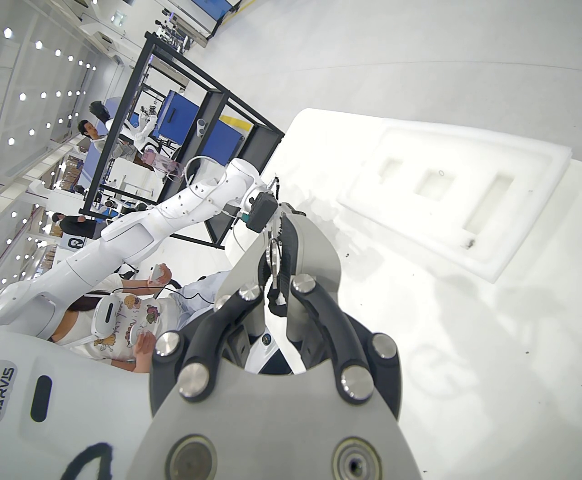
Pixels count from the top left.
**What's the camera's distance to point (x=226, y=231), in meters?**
1.23 m

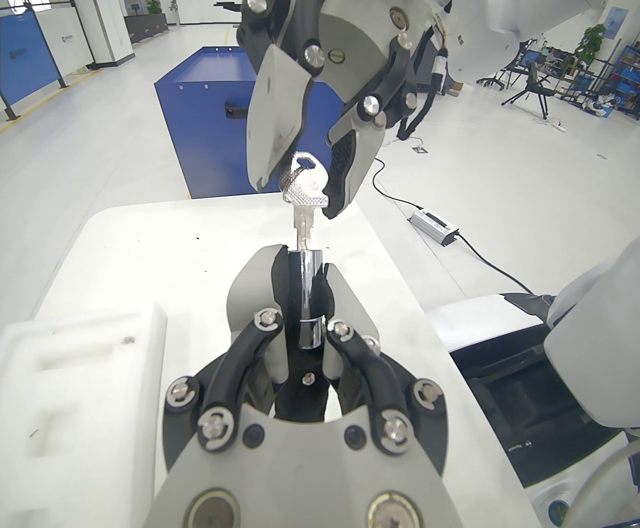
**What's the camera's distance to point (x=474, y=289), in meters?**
1.22 m

